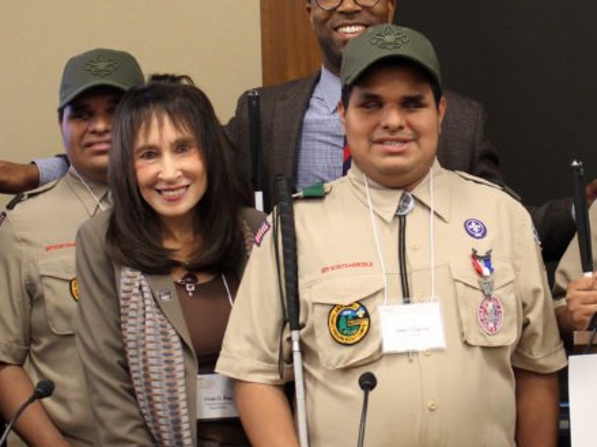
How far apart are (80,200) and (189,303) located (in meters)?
0.64

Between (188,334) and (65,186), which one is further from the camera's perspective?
(65,186)

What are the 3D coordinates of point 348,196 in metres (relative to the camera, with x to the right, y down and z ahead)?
(0.10, -0.06, 2.62)

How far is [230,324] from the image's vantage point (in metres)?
2.54

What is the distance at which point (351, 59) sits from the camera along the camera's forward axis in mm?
2605

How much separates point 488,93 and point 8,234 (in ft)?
5.48

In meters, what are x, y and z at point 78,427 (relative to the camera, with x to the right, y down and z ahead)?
(-0.52, 0.48, 2.99)

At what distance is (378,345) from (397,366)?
0.05m

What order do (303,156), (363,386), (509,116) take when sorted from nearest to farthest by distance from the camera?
(363,386), (303,156), (509,116)

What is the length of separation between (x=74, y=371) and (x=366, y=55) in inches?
42.1

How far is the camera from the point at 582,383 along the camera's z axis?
1994 millimetres

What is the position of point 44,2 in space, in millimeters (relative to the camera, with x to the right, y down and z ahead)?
(-811, -708, 4139)

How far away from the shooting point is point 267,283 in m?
2.53

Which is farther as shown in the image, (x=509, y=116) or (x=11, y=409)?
(x=509, y=116)

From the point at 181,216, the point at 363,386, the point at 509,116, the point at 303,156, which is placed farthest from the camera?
the point at 509,116

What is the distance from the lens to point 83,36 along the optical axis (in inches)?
162

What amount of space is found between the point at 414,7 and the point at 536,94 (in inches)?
19.1

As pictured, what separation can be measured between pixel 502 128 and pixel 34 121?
1.50 m

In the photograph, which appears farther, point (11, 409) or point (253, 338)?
point (11, 409)

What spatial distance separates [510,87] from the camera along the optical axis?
4043mm

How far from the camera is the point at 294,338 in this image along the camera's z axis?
244cm

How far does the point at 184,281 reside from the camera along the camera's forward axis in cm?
271

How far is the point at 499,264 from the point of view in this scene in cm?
253
